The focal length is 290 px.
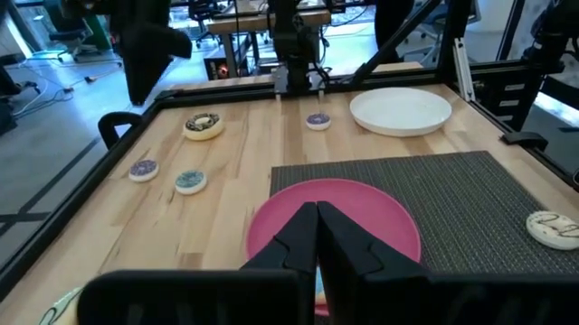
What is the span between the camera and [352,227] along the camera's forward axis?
0.081 m

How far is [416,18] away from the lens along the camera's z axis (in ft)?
2.147

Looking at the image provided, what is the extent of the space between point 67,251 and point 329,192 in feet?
1.181

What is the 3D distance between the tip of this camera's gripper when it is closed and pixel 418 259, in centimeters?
23.4

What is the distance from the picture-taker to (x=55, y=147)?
2562 mm

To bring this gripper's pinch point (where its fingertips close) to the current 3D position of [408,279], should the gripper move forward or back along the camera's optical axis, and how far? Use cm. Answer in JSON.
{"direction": "back", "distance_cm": 6.8}

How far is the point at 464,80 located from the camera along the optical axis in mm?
666

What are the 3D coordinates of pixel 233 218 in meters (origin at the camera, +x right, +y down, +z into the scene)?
(-0.080, 0.073, 0.410)

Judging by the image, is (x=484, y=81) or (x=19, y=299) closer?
(x=19, y=299)

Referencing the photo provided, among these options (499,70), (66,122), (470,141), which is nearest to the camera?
(470,141)

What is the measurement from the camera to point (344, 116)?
0.637 m

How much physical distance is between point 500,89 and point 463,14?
0.226 metres

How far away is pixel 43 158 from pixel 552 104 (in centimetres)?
446.2

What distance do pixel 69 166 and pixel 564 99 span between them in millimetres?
4218

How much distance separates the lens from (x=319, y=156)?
51.6cm

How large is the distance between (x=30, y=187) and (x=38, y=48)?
360.9 cm

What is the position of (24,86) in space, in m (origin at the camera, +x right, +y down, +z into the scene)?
(-3.373, -1.009, 3.674)

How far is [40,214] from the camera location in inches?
71.50

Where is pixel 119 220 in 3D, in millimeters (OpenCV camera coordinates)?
(-251, 81, 426)

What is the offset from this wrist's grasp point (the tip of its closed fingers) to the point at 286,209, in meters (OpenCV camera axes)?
(-0.017, 0.041, 0.287)

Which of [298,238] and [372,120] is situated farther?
[372,120]

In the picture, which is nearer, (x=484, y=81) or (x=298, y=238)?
(x=298, y=238)

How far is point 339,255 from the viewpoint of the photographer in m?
0.072

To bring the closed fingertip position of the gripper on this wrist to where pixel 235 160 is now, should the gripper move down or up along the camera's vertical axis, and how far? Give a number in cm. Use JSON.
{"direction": "up", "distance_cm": 2.9}

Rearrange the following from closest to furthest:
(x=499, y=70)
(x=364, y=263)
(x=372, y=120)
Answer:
(x=364, y=263), (x=372, y=120), (x=499, y=70)

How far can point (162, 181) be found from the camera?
0.498 meters

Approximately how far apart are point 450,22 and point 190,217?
0.699 m
